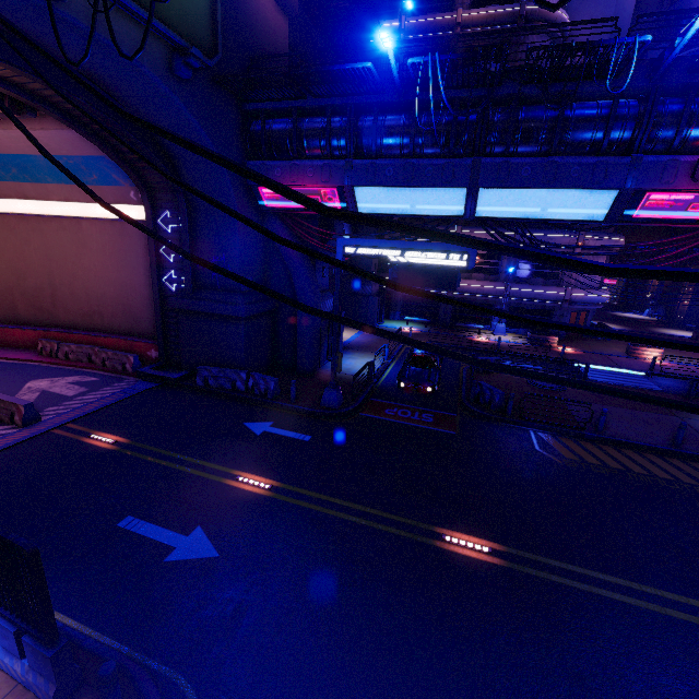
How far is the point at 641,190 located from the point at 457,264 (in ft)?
21.1

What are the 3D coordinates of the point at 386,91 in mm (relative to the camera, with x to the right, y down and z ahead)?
(1375, -9706, 13133)

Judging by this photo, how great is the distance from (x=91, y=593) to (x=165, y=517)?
218 cm

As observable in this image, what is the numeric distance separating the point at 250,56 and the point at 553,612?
851 inches

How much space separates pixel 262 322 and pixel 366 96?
11.0 meters

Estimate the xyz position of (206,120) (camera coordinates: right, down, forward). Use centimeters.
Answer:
(-544, -873, 1334)

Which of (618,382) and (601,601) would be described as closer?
(601,601)

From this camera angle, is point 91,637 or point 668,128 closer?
point 91,637

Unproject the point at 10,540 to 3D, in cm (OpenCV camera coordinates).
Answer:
(-458, 257, 472)

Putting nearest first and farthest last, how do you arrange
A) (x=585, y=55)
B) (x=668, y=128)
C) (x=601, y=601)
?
1. (x=601, y=601)
2. (x=585, y=55)
3. (x=668, y=128)

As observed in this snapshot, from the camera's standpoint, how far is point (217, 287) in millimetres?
17156

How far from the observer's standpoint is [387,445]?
13250mm

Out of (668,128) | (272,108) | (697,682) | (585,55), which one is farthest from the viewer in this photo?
(272,108)

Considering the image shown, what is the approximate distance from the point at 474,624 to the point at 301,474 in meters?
6.03

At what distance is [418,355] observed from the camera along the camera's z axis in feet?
62.8

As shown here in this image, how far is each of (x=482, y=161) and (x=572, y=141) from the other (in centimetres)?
298

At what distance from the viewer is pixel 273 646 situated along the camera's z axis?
6410 millimetres

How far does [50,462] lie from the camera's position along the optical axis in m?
11.1

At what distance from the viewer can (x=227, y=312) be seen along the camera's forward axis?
1648 cm

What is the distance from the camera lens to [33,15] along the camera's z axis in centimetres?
870

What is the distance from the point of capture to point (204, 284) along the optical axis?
56.9ft

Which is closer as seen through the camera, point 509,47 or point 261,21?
point 261,21

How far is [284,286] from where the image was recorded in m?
18.7
